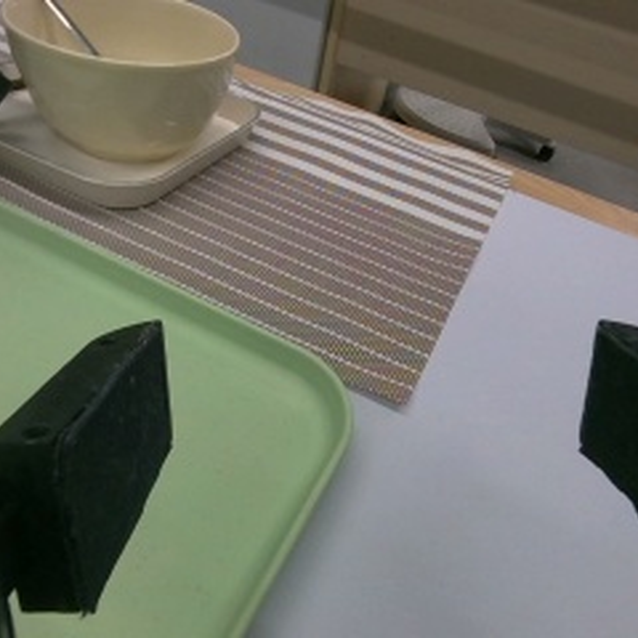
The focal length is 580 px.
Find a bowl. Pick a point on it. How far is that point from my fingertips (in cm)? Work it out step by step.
Where the fingertips would meet: at (374, 351), depth ≈ 11.2 cm
Bowl: at (128, 102), depth ≈ 28.2 cm
Ahead = object depth − fingertip depth = 28.2 − 11.2 = 17.0 cm
Right of the fingertips ≈ -10.7 cm
Down from the fingertips ≈ -11.2 cm
Distance = √(ahead² + right² + down²) = √(17.0² + (-10.7)² + (-11.2)²) = 23.0 cm
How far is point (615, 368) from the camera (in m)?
0.09
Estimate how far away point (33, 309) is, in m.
0.23
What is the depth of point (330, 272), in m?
0.29
